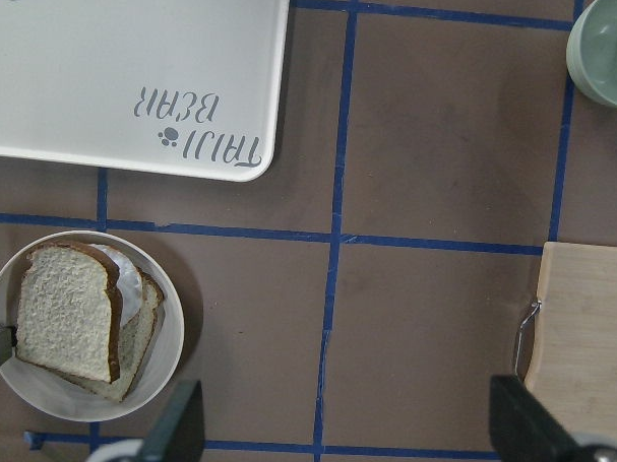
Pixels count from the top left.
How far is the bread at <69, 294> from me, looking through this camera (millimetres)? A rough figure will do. 461
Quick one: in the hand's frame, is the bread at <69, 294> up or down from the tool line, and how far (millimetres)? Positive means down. +45
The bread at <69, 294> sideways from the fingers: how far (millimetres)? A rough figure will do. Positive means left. +247
